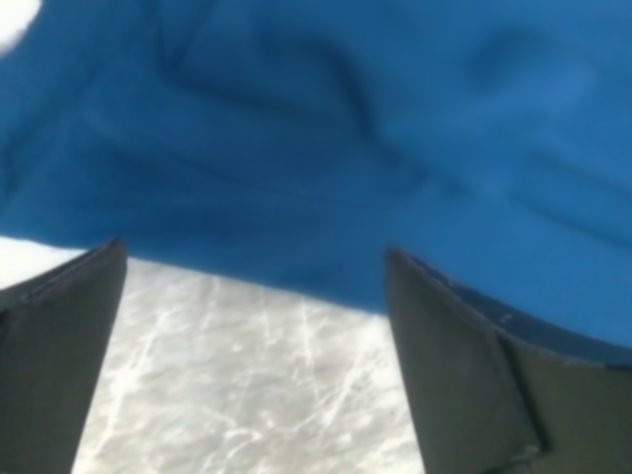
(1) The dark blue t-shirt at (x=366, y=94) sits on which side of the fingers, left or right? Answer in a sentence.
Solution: With respect to the fingers, the dark blue t-shirt at (x=366, y=94) is located on the right.
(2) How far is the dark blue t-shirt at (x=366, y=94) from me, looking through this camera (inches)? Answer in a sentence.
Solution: The dark blue t-shirt at (x=366, y=94) has a depth from the camera of 8.7 inches.
